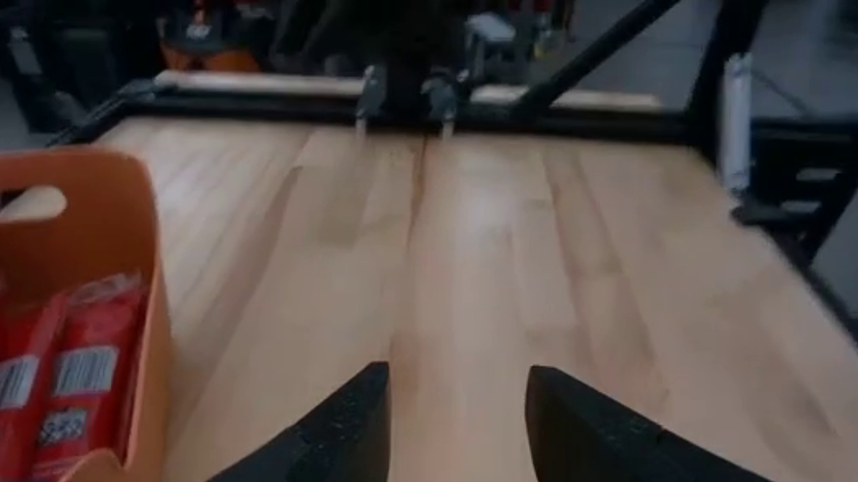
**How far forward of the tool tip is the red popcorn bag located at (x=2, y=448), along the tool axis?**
0.095 meters.

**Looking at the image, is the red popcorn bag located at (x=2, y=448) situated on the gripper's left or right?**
Left.

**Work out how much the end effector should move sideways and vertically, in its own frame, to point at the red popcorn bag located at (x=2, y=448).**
Left: 0.192 meters, down: 0.083 meters.

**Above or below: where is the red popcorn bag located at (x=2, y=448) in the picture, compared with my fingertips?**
Below.

